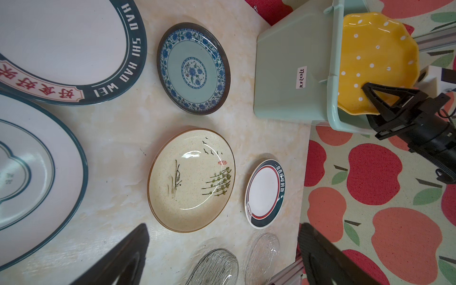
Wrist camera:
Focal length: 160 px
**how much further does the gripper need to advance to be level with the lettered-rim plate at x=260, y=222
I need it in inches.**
9.5 in along the approach axis.

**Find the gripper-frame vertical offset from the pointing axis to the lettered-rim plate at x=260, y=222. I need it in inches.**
In gripper coordinates, the vertical correction needed to align with the lettered-rim plate at x=260, y=222 is 12.1 in down.

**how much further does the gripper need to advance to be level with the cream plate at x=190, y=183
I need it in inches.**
7.3 in along the approach axis.

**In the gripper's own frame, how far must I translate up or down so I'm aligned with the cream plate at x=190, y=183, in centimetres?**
In gripper coordinates, the vertical correction needed to align with the cream plate at x=190, y=183 is 12.6 cm down.

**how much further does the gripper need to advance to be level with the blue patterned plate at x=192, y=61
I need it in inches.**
10.8 in along the approach axis.

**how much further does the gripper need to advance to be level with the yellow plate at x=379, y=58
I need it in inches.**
11.5 in along the approach axis.

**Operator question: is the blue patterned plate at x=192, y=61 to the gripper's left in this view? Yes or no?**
yes

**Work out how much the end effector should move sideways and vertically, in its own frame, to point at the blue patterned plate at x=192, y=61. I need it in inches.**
Move 2.3 in to the left and 3.0 in up.

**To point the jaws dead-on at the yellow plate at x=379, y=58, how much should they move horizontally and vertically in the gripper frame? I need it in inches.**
In gripper coordinates, pointing the fingers straight at the yellow plate at x=379, y=58 calls for a shift of 12.5 in to the right and 3.1 in up.

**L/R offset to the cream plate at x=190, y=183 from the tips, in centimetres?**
My estimate is 6.4 cm to the left.

